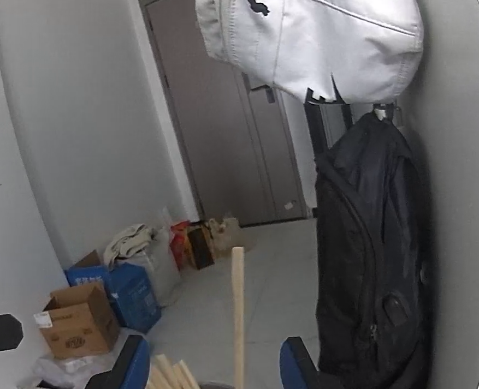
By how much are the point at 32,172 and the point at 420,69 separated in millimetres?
1448

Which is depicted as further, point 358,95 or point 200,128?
point 200,128

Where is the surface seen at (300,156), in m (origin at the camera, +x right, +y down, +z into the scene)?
(0.436, -0.280, 2.384)

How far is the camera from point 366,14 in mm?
242

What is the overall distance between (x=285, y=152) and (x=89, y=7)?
66.80 inches

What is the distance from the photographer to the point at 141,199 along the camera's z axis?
6.767ft

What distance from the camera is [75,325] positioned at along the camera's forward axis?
1.028 metres

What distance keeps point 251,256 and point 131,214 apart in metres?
0.761

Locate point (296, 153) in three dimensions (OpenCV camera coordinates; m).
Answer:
(0.405, -0.303, 2.387)

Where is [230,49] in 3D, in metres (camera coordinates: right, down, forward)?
(-0.007, -0.153, 0.329)

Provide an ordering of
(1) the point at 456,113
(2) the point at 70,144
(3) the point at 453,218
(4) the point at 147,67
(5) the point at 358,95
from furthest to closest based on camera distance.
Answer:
(4) the point at 147,67
(2) the point at 70,144
(5) the point at 358,95
(3) the point at 453,218
(1) the point at 456,113

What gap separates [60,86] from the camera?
151.4 centimetres

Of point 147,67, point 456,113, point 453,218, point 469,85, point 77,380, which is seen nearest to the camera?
point 469,85

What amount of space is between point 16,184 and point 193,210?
1619 mm

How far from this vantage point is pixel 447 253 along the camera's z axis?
30.0 cm

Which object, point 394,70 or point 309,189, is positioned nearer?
point 394,70

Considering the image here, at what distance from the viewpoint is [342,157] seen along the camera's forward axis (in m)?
0.406

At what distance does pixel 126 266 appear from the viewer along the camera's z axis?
1439 mm

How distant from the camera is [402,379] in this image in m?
0.348

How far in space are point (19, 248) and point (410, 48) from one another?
135.0 centimetres

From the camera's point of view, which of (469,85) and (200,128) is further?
(200,128)

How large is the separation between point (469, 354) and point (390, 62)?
27.9 cm

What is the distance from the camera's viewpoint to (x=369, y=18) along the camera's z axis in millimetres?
244
